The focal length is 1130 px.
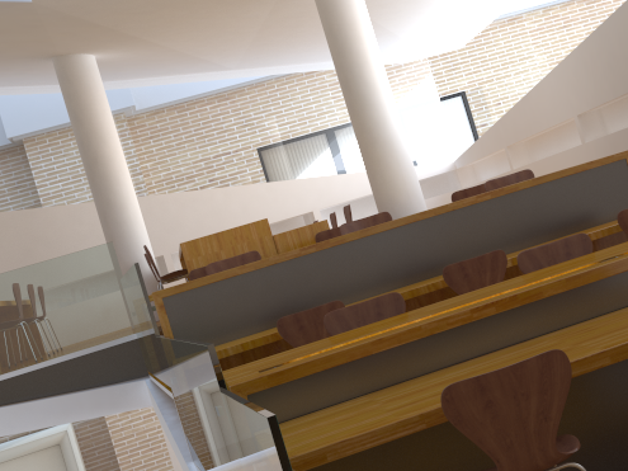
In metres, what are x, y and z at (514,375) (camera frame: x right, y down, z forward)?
(0.56, 0.39, 3.10)

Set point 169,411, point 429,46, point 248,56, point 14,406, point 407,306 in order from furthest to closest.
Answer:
point 429,46
point 248,56
point 14,406
point 169,411
point 407,306

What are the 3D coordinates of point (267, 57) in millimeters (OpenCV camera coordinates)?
(-554, -2118, 13471)

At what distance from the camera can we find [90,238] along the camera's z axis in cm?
1369

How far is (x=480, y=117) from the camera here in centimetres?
1306

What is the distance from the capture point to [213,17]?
10892mm

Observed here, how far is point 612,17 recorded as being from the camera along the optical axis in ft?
28.2

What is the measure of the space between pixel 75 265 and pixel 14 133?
16.8 ft

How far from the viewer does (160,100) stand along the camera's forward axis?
46.3 ft

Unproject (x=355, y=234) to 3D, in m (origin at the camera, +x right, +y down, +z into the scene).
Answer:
(0.26, -0.01, 6.96)

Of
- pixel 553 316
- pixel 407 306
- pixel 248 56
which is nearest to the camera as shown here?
pixel 553 316

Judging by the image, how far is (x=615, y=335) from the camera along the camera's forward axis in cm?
360

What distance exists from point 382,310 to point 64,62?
759cm

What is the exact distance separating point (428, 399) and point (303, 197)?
34.6ft

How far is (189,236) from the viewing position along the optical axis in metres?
13.8

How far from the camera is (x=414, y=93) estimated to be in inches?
571

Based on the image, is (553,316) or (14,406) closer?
(553,316)

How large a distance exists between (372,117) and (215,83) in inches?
187

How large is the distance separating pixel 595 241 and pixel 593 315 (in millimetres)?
3014

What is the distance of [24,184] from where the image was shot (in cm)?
1387

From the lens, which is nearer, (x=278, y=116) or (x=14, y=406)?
(x=14, y=406)

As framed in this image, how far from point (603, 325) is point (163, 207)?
406 inches

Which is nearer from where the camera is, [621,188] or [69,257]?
[621,188]
